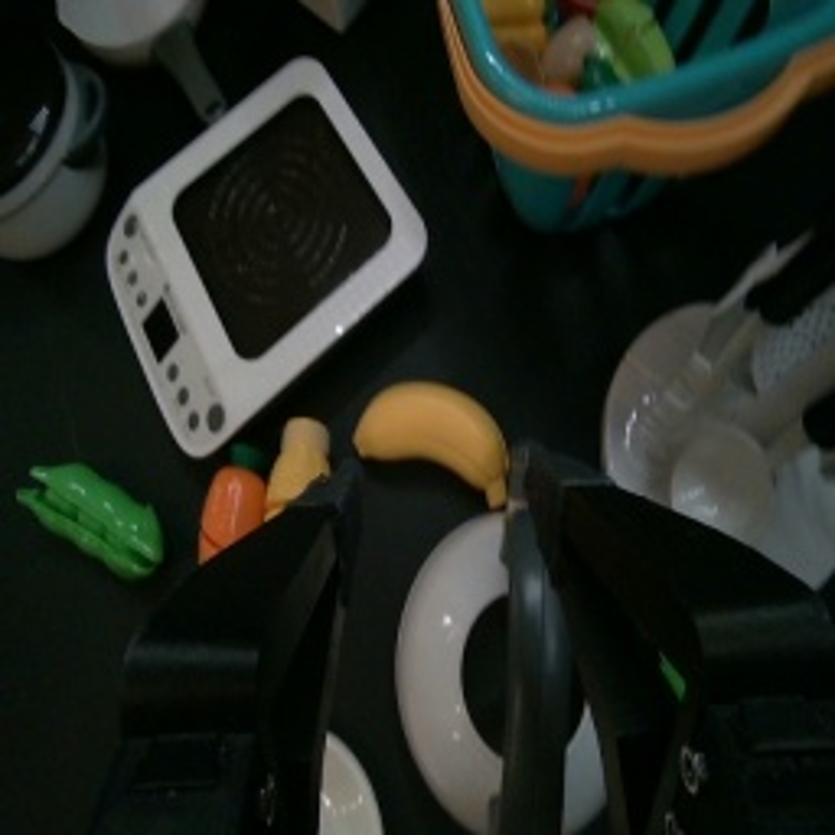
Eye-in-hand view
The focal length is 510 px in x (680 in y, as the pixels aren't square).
Assuming the axes x right, y up, z backward, what is the location of the green pea pod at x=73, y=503 in centimeters relative to the camera?
=> -20.1, -3.9, -29.4
What is the camera-relative position of the banana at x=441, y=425, in centimeters, with the axes x right, y up, z backward?
=> 1.2, -0.5, -29.2
